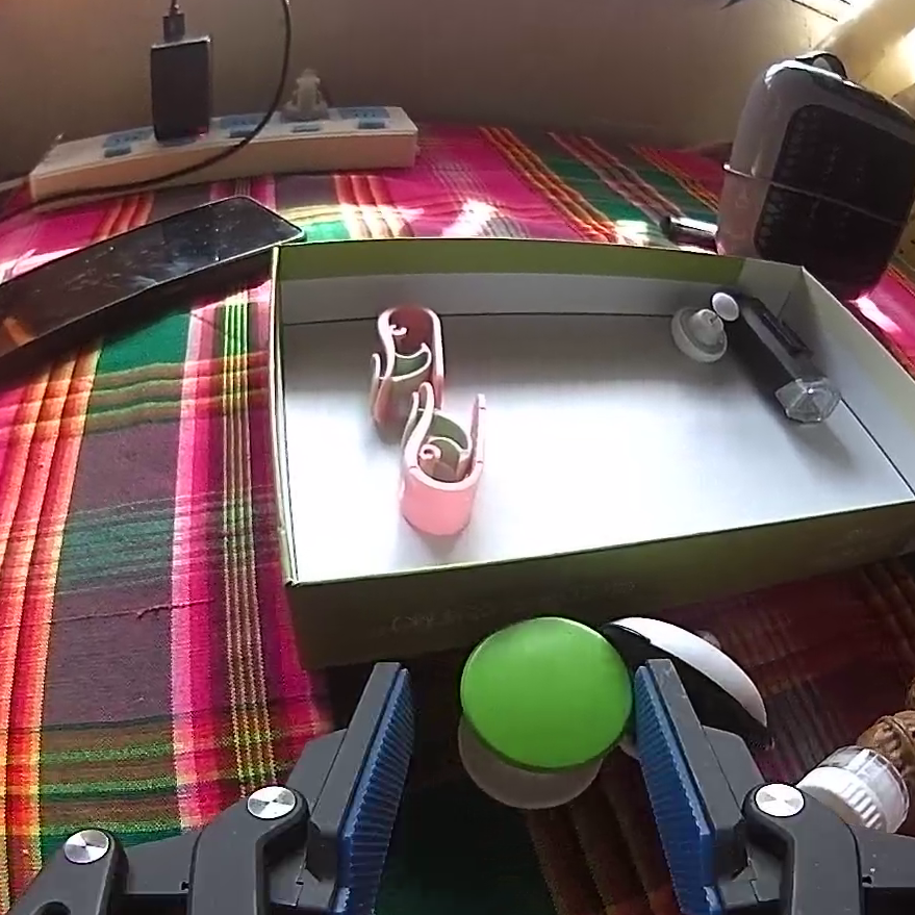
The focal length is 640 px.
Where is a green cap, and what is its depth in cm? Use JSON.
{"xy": [547, 688], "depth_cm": 11.4}
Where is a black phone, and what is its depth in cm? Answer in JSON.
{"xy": [124, 279], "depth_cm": 22.0}
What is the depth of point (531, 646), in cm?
12.1
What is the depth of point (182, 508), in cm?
16.8
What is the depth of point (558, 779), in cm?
10.8
